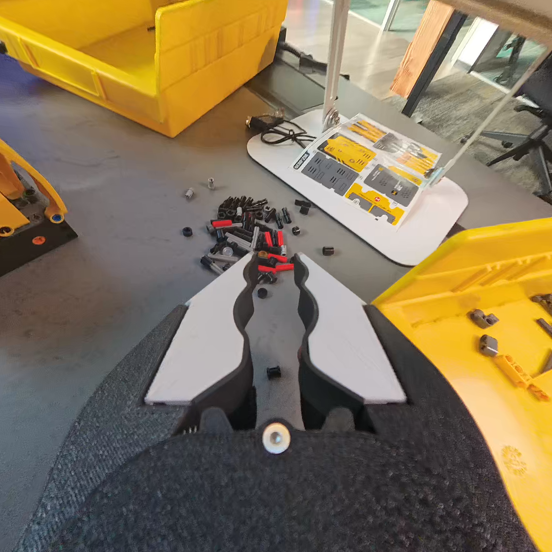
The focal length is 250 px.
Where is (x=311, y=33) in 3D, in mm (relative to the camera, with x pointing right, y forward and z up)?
(354, 2455, 2386)

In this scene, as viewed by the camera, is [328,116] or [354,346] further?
[328,116]

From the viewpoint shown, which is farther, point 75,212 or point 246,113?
point 246,113

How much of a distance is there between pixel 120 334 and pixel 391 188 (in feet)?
0.892

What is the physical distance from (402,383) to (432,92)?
3.075 m

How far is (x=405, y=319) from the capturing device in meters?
0.135

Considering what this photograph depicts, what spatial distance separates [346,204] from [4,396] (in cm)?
28.1

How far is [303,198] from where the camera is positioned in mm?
250

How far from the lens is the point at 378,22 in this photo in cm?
311.9

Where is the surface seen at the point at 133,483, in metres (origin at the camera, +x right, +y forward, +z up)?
(-0.026, 0.045, -0.038)

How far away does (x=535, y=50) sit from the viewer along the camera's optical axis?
2795mm

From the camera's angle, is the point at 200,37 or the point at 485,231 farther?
the point at 200,37

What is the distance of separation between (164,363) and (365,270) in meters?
0.182

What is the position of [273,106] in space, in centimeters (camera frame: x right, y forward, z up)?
(-0.3, 33.6, 22.8)

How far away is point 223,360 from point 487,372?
0.202 meters

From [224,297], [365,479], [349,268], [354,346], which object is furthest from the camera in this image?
[349,268]

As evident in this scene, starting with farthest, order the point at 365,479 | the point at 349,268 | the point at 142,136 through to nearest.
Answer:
the point at 142,136 → the point at 349,268 → the point at 365,479

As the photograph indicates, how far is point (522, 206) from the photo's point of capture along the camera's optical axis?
29.6cm

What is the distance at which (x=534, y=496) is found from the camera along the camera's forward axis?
139mm

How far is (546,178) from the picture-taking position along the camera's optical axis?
1.520 meters

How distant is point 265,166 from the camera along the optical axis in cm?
26.1

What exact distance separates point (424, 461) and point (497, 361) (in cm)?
18.5

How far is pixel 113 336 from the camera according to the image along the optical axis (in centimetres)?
15.8
